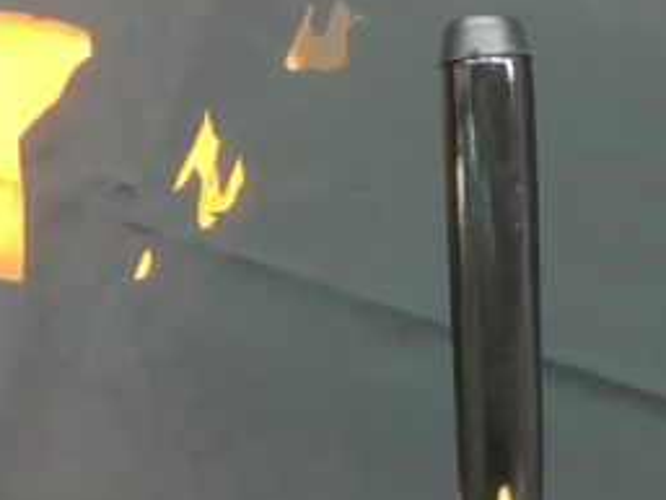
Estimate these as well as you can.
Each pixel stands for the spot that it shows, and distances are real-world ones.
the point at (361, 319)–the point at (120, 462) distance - 0.081m
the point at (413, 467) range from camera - 0.357m
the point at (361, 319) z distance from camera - 0.358m
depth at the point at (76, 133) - 0.363m
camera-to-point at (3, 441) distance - 0.365m
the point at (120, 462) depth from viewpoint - 0.363m
